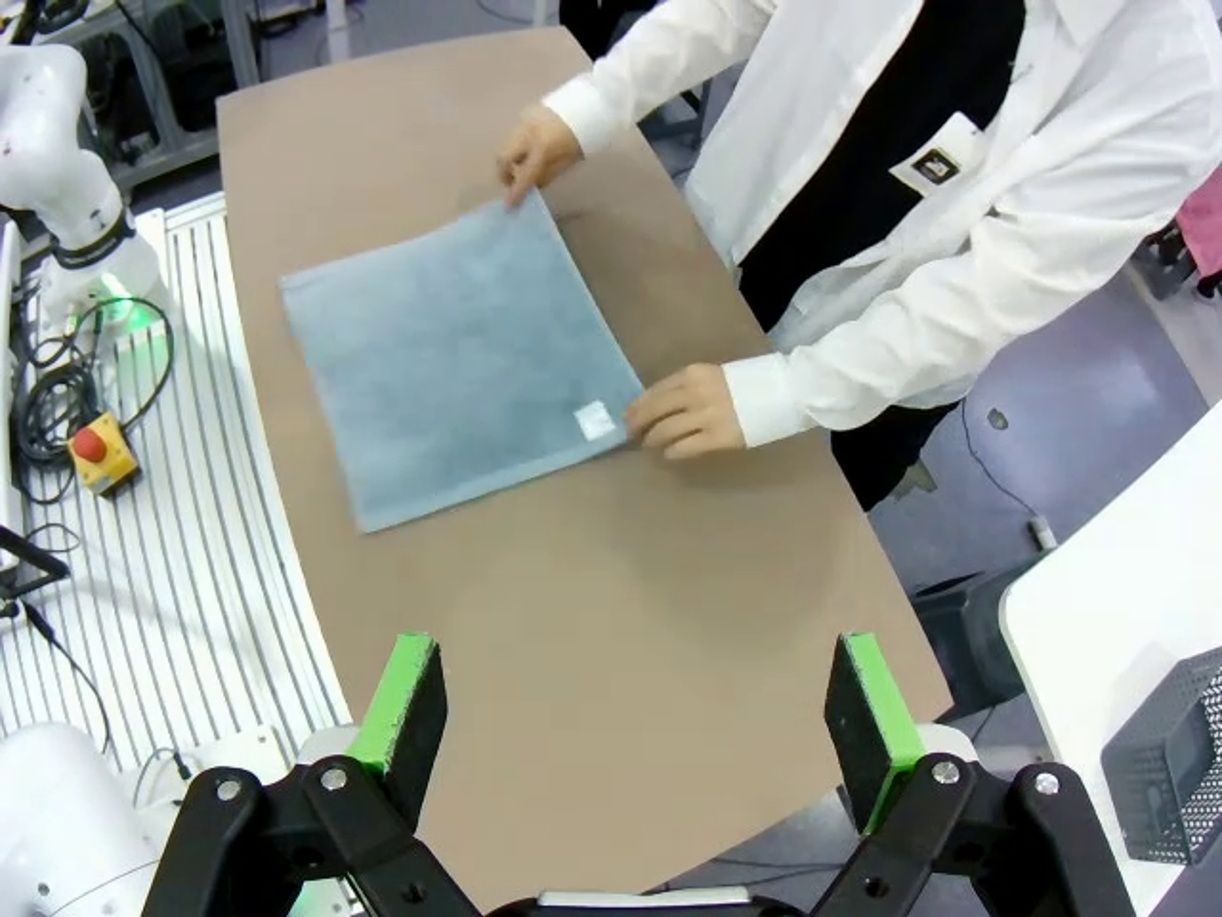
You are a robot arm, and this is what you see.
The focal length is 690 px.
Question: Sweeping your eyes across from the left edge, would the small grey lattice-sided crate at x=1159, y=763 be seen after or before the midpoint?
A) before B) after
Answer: B)

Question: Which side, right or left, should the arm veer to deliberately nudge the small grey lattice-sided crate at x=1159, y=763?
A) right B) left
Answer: A)

